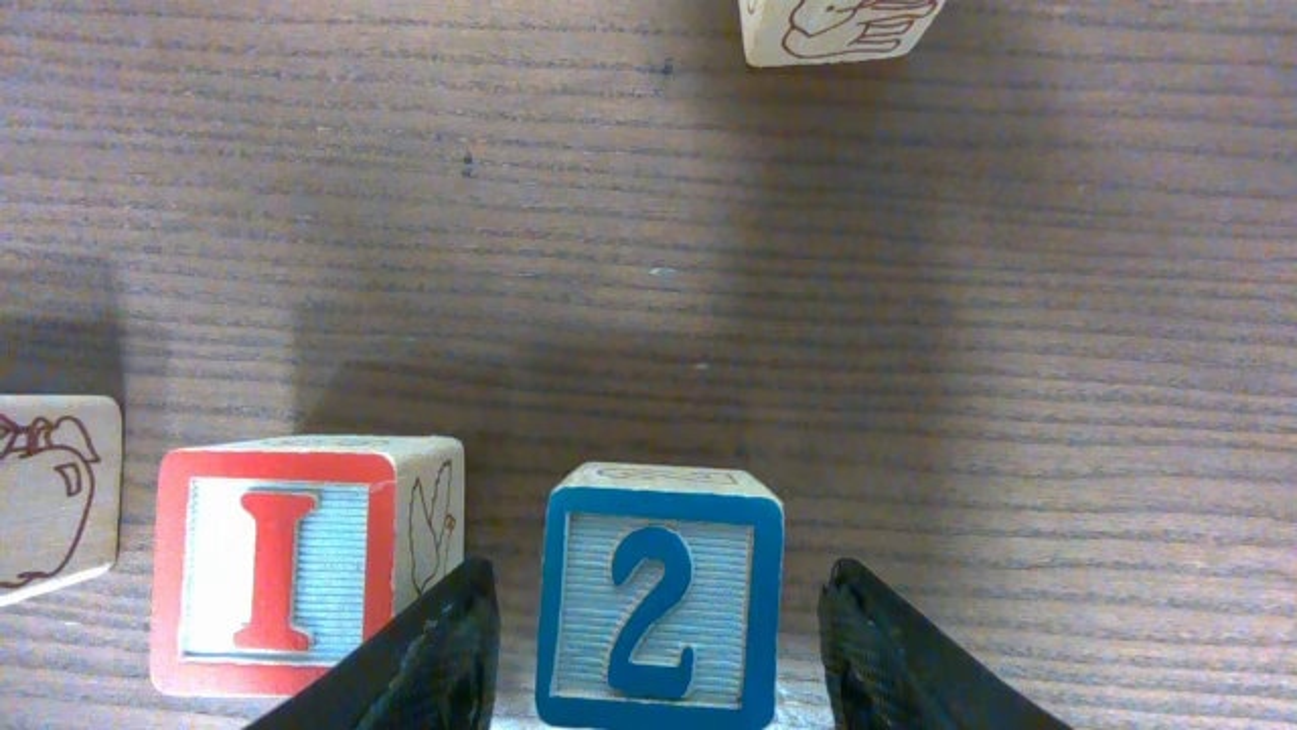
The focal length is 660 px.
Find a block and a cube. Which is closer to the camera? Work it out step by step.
Block: at (663, 534), depth ≈ 8.2 cm
Cube: at (825, 37), depth ≈ 10.6 cm
Depths: 8.2 < 10.6
Closer: block
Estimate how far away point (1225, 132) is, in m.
0.114
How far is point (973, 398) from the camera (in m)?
0.112
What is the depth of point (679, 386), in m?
0.112
